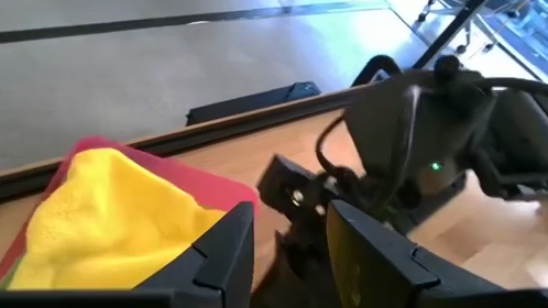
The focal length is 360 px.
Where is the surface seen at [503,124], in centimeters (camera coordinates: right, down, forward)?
(15.7, -2.0, 25.1)

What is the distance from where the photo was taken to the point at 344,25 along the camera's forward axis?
252.4 centimetres

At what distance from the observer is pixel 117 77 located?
154.7cm

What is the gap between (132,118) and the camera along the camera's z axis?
1454 millimetres

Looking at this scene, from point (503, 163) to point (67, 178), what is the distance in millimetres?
329

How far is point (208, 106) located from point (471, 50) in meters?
2.68

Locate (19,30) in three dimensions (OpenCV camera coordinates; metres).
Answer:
(-1.125, -0.547, 1.507)

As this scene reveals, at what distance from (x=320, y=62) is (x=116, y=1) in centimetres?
118.3

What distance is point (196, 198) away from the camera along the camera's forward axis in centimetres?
39.5

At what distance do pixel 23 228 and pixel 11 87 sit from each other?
1.34 m

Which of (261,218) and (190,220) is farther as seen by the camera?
(261,218)

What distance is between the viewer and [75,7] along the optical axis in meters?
1.71

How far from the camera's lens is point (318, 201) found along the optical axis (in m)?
0.25

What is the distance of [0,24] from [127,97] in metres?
0.65

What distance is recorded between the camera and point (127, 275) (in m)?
0.28

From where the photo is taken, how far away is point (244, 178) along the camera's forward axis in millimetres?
457

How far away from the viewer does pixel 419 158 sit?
206 millimetres

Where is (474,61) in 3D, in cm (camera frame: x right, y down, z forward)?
(153.1, -71.1, 279.9)

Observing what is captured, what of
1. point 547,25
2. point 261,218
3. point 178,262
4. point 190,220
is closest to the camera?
point 178,262

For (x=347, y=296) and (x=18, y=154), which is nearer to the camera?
(x=347, y=296)

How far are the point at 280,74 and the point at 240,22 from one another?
44.0 cm

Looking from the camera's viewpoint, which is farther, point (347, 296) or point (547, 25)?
point (547, 25)

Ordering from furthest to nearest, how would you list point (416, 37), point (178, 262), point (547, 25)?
1. point (547, 25)
2. point (416, 37)
3. point (178, 262)
